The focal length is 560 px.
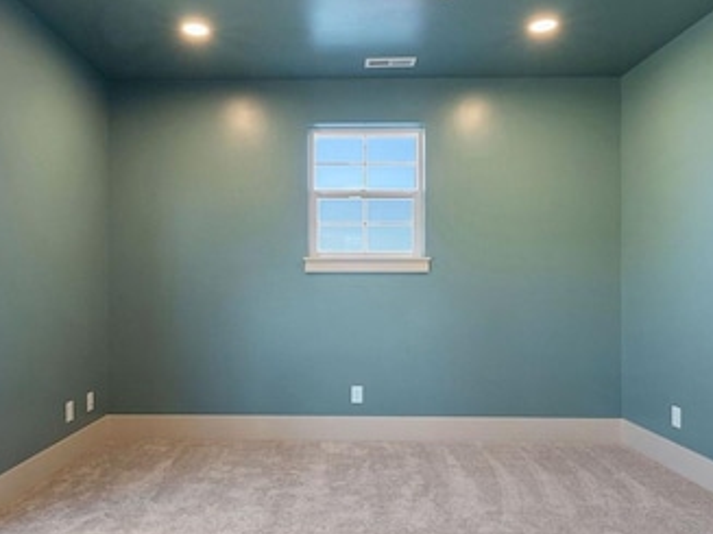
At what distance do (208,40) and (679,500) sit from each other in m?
3.93

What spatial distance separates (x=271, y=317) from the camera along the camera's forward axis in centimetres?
437

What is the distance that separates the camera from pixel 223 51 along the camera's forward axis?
3.82 metres

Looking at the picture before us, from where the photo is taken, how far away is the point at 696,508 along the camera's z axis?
312 centimetres

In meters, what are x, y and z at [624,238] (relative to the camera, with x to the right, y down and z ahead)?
(2.01, -0.21, 4.48)

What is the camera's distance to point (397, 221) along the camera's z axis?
4.51m

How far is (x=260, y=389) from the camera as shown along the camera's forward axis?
432 centimetres

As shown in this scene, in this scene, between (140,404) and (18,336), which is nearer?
(18,336)

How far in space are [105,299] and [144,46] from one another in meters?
1.89

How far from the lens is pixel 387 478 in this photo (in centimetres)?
348

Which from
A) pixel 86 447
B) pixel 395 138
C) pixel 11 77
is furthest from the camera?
pixel 395 138

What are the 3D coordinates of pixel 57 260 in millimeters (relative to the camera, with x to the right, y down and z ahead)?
(-1947, -40, 3505)

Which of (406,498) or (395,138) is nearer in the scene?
(406,498)

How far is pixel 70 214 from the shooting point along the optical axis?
3.70 meters

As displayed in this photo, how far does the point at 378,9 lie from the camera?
10.8 feet

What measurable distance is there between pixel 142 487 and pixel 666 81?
4.25 m

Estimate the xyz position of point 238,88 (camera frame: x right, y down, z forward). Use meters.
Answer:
(-0.94, -1.39, 4.40)

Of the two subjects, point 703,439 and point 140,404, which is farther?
point 140,404

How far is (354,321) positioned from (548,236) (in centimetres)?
163

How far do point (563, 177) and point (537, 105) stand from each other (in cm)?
59

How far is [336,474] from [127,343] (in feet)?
6.48

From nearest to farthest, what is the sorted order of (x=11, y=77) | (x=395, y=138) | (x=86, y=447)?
(x=11, y=77), (x=86, y=447), (x=395, y=138)

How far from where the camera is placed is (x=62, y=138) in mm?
3589
